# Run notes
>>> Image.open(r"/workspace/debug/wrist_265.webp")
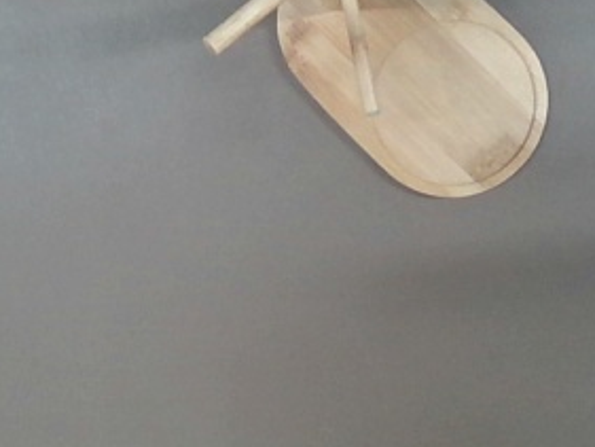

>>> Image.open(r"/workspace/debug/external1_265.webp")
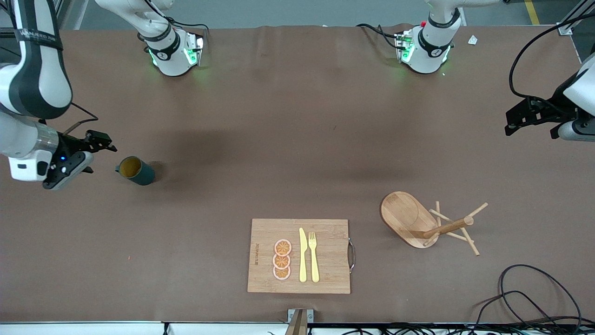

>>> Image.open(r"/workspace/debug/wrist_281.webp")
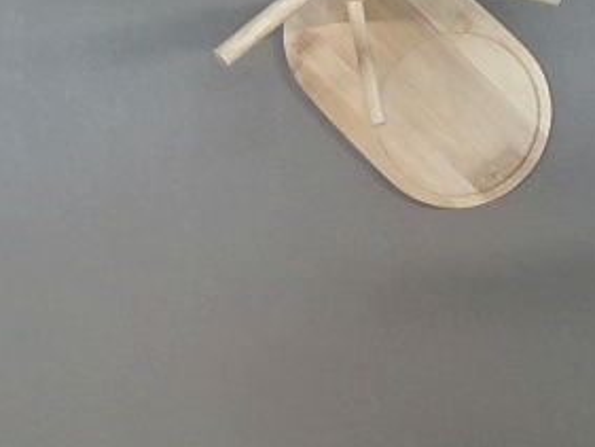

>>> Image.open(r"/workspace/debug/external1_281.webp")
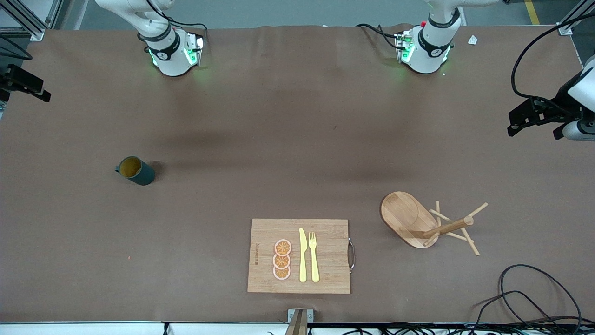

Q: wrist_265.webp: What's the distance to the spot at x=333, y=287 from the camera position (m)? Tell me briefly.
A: Close to 0.628 meters.
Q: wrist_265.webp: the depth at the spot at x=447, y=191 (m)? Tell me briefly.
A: 0.609 meters.
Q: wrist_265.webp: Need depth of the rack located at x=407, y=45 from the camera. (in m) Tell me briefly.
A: It's 0.594 meters away.
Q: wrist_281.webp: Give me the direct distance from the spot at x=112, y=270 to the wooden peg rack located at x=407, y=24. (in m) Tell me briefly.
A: It's about 0.287 meters.
